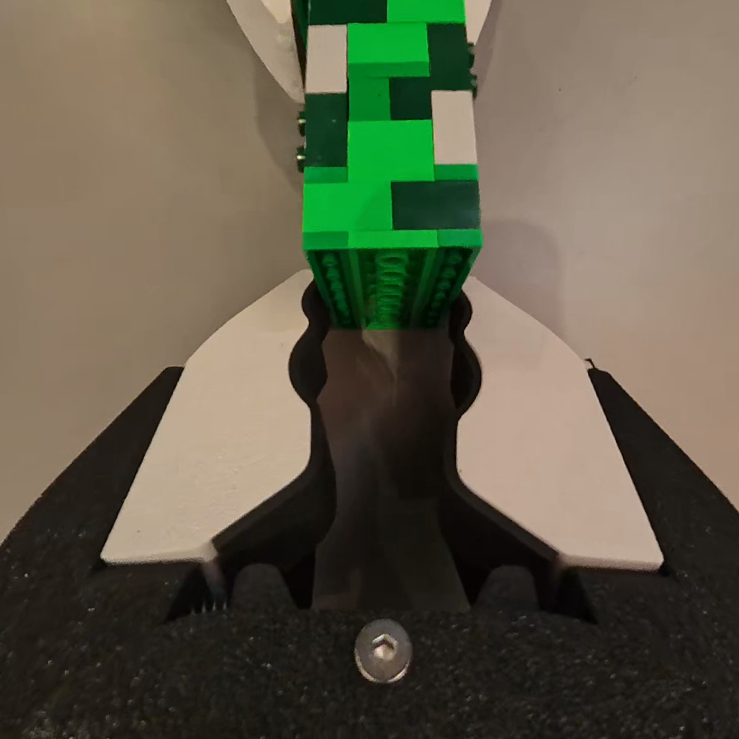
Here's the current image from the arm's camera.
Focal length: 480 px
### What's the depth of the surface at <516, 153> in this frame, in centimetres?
Its depth is about 15.4 cm.

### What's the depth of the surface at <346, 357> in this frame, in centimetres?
Its depth is about 14.5 cm.

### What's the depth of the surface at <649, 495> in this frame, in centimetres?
Its depth is about 7.0 cm.

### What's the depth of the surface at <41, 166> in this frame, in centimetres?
Its depth is about 15.8 cm.

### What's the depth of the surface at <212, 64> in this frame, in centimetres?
Its depth is about 16.2 cm.

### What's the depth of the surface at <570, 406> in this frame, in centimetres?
Its depth is about 8.5 cm.

